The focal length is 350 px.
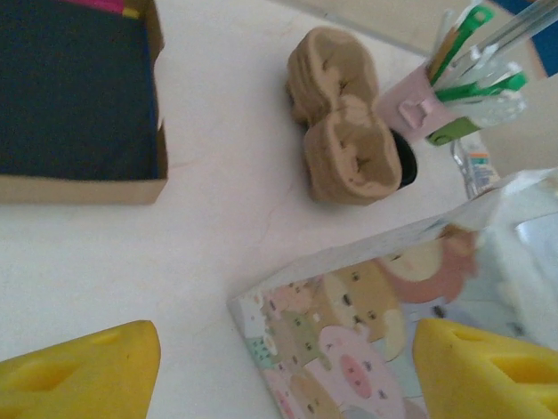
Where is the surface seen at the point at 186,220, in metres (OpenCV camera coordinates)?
(-0.092, 0.011, 0.348)

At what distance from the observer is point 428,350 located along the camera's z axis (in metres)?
0.086

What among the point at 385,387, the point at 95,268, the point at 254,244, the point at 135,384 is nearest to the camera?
the point at 135,384

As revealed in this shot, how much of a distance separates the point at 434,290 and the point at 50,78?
1.133 ft

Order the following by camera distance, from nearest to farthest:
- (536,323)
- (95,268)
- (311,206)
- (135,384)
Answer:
1. (135,384)
2. (536,323)
3. (95,268)
4. (311,206)

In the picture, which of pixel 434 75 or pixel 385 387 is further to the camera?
pixel 434 75

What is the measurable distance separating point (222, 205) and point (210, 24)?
24.6 cm

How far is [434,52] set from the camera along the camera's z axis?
0.424m

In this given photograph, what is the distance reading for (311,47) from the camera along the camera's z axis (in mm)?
398

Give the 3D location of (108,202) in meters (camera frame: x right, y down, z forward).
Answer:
(-0.150, -0.006, 0.305)

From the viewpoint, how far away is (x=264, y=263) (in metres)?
0.378

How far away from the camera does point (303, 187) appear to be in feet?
1.442

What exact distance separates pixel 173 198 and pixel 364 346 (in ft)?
0.762

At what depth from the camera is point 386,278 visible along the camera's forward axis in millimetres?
171

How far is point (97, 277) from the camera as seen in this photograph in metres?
0.293

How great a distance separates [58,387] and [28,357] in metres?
0.017

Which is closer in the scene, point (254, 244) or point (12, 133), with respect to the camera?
point (12, 133)

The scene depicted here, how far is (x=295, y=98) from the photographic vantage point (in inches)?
16.76

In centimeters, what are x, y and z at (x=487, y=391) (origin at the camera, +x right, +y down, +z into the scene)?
(3.7, 3.3, 6.2)

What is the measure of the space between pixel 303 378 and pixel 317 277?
100 millimetres

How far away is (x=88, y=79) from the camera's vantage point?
32.3cm

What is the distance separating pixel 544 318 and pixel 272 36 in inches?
18.98
